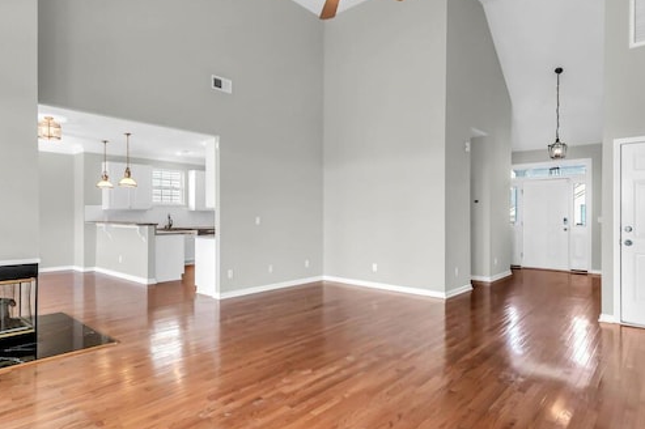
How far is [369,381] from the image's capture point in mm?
2915

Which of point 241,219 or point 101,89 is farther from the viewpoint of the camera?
point 241,219

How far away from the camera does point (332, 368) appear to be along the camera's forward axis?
3150mm

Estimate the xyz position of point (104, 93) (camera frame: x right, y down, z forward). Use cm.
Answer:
(-257, -142, 434)

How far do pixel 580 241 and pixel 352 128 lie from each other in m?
5.64

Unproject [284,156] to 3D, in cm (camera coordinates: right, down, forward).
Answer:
(-67, -102, 659)

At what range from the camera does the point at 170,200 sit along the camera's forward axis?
10.1 meters

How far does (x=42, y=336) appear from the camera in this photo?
378 centimetres

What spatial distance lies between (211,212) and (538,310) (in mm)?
8520

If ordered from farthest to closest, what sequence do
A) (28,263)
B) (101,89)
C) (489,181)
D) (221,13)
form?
(489,181) → (221,13) → (101,89) → (28,263)

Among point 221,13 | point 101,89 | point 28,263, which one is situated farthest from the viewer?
point 221,13

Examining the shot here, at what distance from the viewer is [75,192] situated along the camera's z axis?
882 centimetres

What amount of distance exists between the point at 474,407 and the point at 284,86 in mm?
5610

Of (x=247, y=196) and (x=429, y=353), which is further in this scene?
(x=247, y=196)

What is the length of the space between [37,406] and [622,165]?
235 inches

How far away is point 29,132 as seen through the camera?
3.46 meters

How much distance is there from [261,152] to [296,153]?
2.64 feet

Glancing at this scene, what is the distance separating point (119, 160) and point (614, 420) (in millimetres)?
9862

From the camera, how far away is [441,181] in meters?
5.73

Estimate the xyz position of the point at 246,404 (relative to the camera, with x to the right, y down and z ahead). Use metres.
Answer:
(-0.51, 1.28, 2.51)

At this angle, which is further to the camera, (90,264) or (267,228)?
(90,264)

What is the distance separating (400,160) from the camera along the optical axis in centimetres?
622

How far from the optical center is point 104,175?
26.4 feet
